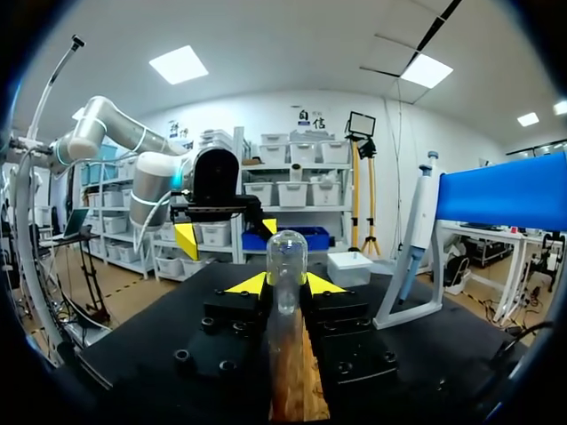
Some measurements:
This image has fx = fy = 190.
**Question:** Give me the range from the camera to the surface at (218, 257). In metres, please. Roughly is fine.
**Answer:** about 2.1m

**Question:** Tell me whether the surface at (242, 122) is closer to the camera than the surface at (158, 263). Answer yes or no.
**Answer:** no

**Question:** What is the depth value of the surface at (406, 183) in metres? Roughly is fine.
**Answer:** about 2.2m

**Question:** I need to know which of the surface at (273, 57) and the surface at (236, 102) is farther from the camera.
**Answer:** the surface at (236, 102)

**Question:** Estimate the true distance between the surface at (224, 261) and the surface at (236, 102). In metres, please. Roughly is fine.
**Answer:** about 2.2m

